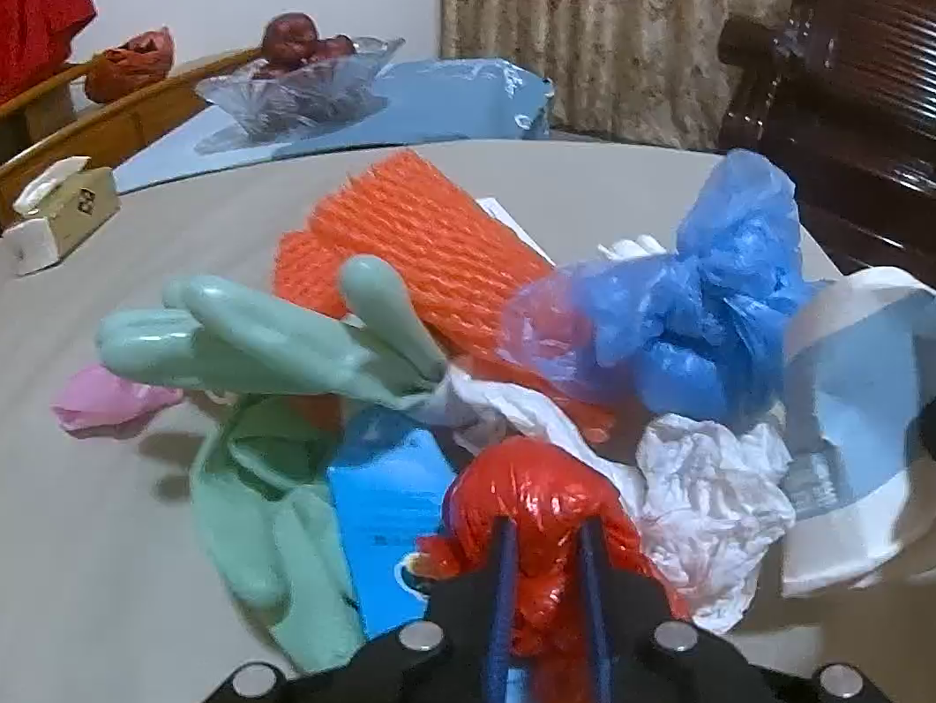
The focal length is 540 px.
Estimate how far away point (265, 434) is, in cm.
16.4
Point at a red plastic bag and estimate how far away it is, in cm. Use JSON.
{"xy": [531, 483], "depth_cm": 12.1}
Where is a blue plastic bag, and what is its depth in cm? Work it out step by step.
Pixel: (683, 331)
Opposite edges: (642, 258), (746, 418)
Span in pixels = sqrt((746 - 642)^2 + (418 - 258)^2) = 191 px
Real span: about 5.4 cm
Depth = focal length * real span / span in pixels = 540 * 5.4 / 191 = 15.3 cm
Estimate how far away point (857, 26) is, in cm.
117.9
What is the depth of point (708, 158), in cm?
45.5
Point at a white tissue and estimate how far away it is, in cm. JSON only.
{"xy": [712, 515], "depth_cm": 13.5}
